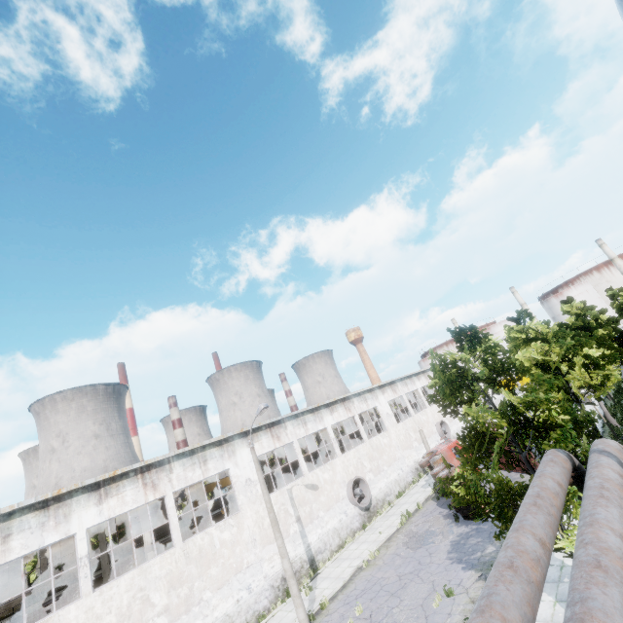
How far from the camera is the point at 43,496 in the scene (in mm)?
14266

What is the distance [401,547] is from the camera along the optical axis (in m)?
18.9

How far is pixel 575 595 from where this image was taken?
3.40m

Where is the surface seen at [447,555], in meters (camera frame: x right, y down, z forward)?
(6.98, 12.54, 16.02)

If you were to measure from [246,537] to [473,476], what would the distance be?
51.1 feet

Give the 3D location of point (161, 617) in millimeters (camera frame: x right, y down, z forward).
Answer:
(-7235, 14727, 14984)

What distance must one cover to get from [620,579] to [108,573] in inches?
1369

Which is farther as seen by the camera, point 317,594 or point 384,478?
point 384,478

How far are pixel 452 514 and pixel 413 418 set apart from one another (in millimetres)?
16180

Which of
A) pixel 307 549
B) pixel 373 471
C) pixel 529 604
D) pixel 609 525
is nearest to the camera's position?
pixel 529 604

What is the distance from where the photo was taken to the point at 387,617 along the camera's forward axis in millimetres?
13273

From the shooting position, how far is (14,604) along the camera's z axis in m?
23.5

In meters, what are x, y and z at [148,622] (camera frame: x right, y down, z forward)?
(-7.66, 14.62, 14.64)

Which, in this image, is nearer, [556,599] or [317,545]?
[556,599]

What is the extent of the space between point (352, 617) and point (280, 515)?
787 centimetres

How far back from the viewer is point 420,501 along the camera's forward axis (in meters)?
24.7

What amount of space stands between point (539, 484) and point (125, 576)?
18511mm

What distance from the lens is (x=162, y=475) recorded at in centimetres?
1794

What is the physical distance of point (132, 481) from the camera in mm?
16953

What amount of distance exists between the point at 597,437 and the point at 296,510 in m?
18.9

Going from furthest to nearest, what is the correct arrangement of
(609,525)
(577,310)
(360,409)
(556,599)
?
1. (577,310)
2. (360,409)
3. (556,599)
4. (609,525)

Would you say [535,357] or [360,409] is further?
[360,409]

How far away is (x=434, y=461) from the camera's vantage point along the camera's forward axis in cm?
2252
